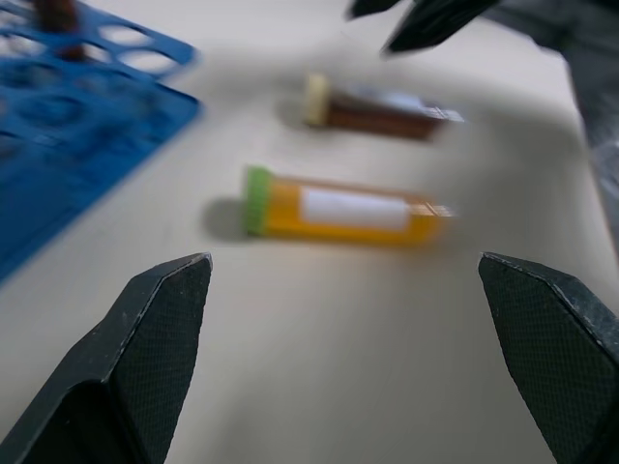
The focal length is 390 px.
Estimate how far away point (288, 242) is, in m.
0.203
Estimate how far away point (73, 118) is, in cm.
18.2
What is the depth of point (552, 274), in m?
0.075
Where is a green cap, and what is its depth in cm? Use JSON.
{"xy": [258, 176], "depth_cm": 19.0}
